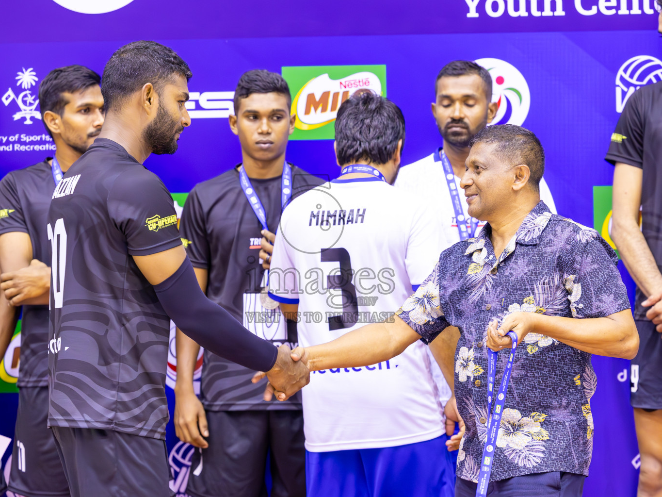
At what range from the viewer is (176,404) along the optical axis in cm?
722

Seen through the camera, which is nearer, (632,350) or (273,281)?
(632,350)

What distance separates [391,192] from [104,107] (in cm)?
146

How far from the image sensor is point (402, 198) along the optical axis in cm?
582

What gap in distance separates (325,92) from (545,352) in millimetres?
4101

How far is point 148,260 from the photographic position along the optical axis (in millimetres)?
4308

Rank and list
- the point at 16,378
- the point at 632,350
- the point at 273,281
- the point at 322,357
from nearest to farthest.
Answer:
the point at 632,350
the point at 322,357
the point at 273,281
the point at 16,378

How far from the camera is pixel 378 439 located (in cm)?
562

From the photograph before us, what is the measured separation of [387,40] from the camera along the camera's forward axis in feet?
26.8

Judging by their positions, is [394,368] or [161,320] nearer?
[161,320]

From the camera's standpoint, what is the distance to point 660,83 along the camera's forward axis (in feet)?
23.7

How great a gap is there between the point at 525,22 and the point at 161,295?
437 cm

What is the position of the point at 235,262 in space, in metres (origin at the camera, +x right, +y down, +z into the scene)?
(-0.51, 0.07, 7.16)

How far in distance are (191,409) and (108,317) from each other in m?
2.76

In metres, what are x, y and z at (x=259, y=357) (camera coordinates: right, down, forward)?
(-0.26, 0.40, 4.85)

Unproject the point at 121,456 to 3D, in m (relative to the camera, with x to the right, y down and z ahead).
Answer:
(-0.69, 0.68, 4.37)

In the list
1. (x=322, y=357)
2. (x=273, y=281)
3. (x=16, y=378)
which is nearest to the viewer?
(x=322, y=357)

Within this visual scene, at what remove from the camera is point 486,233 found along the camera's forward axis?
16.0ft

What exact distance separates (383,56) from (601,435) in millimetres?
2646

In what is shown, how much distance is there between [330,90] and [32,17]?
1.93 meters

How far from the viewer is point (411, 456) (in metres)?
5.67

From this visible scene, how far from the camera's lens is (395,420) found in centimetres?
562

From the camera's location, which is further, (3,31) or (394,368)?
(3,31)
